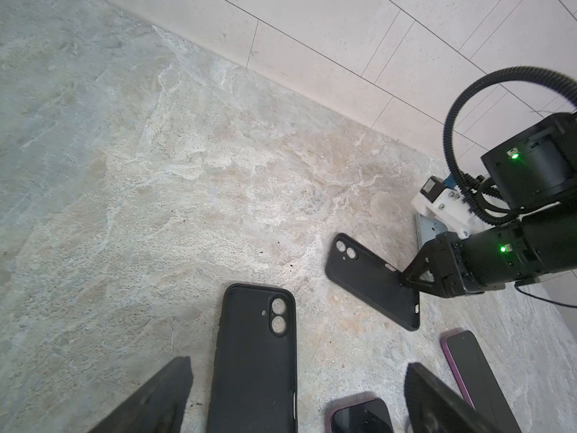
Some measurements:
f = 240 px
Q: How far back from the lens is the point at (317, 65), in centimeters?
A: roughly 52.7cm
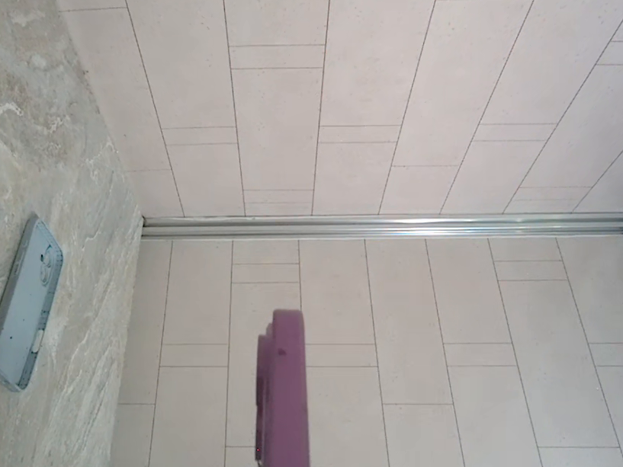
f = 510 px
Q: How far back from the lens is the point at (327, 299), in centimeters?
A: roughly 95.9cm
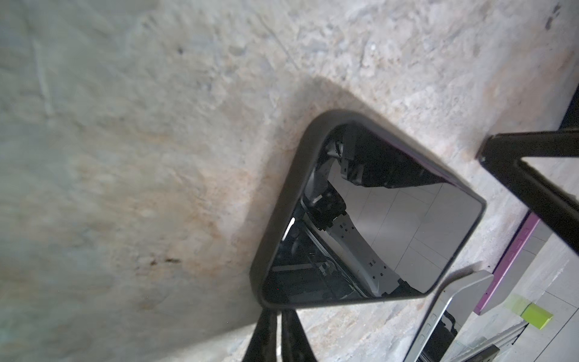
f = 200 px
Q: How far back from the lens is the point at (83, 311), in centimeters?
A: roughly 6.2cm
